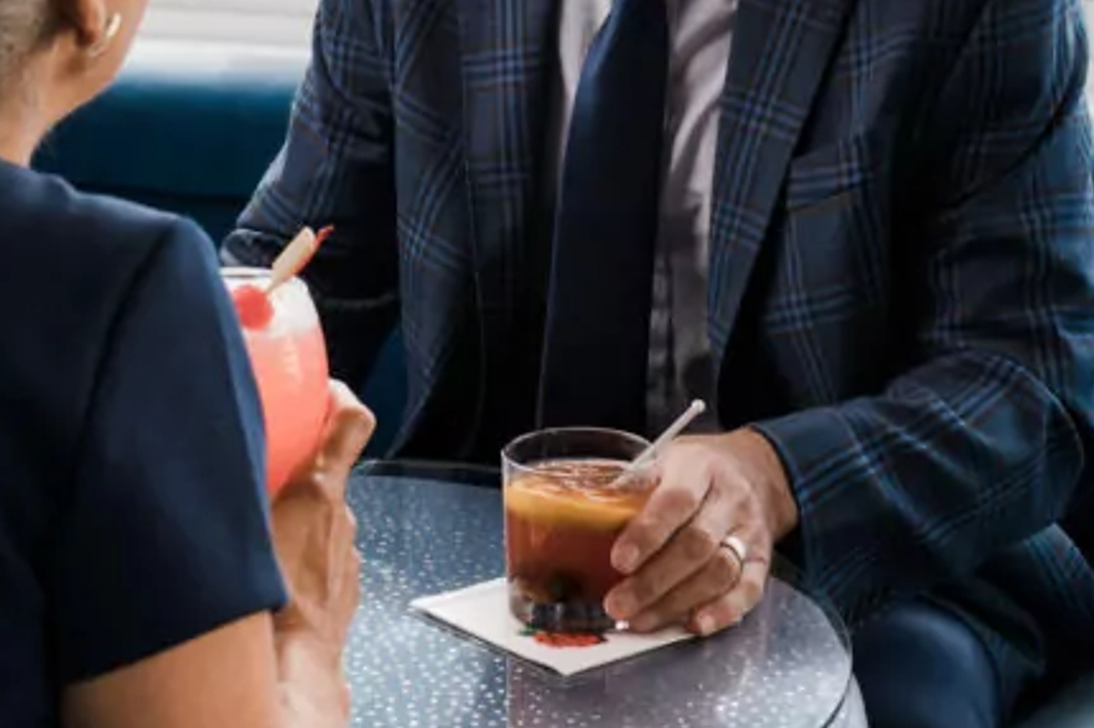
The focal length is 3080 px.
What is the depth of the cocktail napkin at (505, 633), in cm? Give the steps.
Edges: (410, 603), (690, 638)
Real span ≈ 16.2 cm
Span in pixels = sqrt((690 - 410)^2 + (638 - 603)^2) = 282 px
Distance = focal length * real span / span in pixels = 3080 * 16.2 / 282 = 176.9 cm
